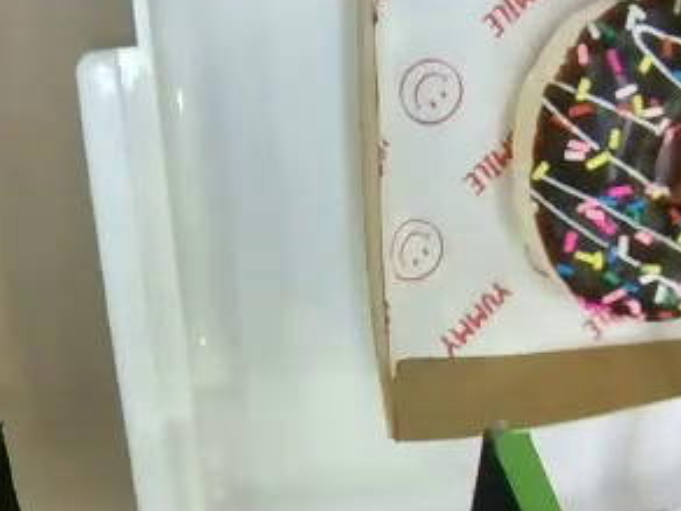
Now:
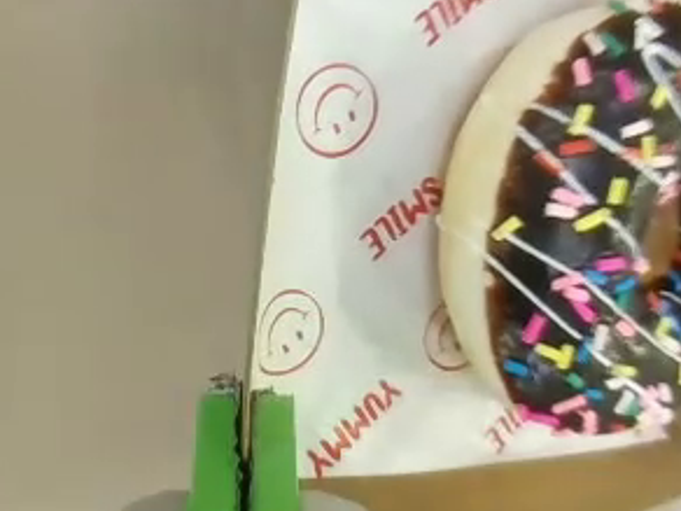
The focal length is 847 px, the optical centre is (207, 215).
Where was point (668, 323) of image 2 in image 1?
moved
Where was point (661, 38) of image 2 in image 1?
moved
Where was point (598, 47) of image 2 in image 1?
moved
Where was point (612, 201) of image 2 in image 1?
moved
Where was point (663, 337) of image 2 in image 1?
moved
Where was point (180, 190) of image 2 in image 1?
out of view
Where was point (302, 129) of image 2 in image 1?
moved
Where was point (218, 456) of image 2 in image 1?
moved
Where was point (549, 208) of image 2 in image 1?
moved
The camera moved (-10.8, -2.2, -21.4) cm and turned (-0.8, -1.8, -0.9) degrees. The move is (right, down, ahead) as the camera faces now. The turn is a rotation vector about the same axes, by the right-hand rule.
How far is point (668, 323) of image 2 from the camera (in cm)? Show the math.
Match in image 1: it moved, so can't triangulate
Estimated depth ≈ 15.2 cm
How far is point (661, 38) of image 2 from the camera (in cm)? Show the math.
Match in image 1: it moved, so can't triangulate
Estimated depth ≈ 14.3 cm
